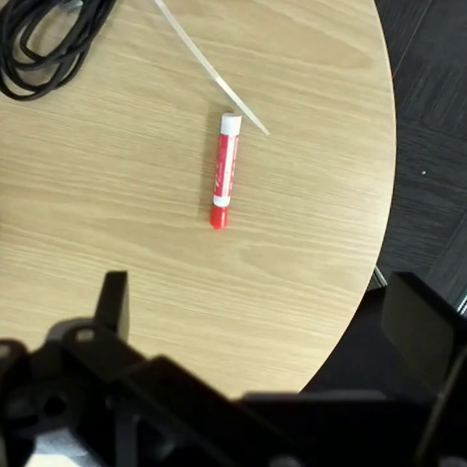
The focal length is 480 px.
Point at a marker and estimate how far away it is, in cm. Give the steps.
Position in the image: (229, 127)
Edge pixels: (216, 229), (232, 113)
Size in pixels = √((232 - 216)² + (229 - 113)²) = 117 px
Real size ≈ 12.0 cm
Distance = focal length × real size / size in pixels = 480 × 12.0 / 117 = 49.2 cm
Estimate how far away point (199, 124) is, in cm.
46.4
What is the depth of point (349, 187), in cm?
50.8
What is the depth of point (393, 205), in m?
1.37
